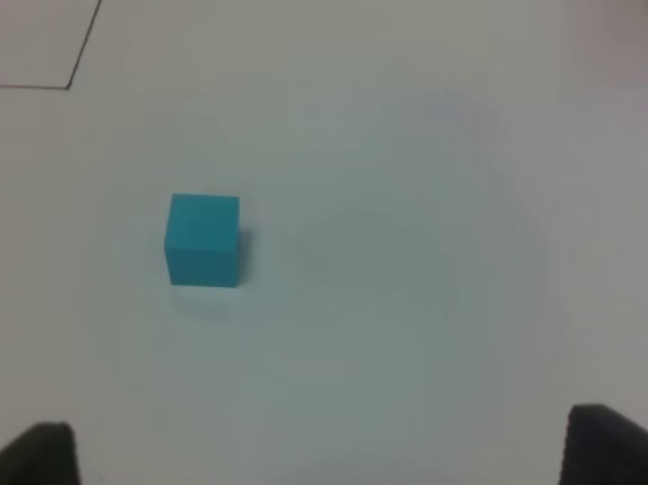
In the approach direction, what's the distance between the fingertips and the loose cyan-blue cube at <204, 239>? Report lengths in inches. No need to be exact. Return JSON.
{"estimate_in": 11}

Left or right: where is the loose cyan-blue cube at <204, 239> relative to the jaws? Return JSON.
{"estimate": "left"}

